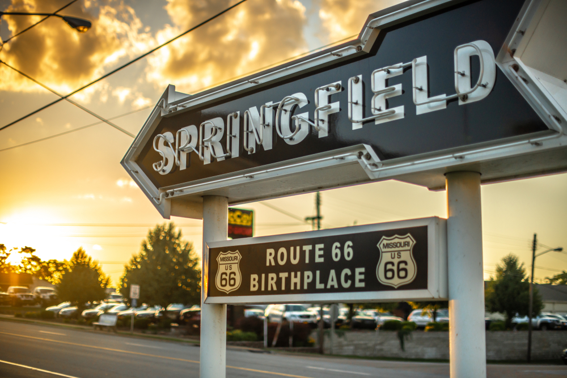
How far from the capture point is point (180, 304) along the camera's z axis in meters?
40.2

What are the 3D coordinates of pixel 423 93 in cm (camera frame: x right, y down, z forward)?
(112, -76, 412)

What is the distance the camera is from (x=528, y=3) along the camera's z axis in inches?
140

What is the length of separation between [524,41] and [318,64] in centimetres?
192

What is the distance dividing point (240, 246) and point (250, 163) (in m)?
0.92

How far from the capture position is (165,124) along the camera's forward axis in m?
6.48

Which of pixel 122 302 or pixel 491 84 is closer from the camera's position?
pixel 491 84

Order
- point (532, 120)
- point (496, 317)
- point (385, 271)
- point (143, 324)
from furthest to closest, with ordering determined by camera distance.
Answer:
point (496, 317) → point (143, 324) → point (385, 271) → point (532, 120)

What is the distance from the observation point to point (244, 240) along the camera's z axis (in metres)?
5.61

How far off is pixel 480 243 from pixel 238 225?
6.67 meters

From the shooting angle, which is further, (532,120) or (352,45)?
(352,45)

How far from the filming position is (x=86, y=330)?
99.0ft

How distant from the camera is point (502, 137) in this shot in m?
3.69

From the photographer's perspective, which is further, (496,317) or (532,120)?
(496,317)

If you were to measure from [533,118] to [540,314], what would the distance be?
43.0 m

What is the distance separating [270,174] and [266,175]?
2.1 inches

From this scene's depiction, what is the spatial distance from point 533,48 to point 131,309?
1497 inches

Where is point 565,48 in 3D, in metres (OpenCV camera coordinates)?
(2.09, -1.04, 3.84)

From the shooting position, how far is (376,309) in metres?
45.8

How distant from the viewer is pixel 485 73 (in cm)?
378

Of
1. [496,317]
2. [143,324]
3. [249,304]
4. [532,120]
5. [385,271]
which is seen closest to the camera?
[532,120]

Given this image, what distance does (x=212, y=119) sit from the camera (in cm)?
594

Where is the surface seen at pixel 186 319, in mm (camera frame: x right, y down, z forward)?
(-6405, 8590, 34062)
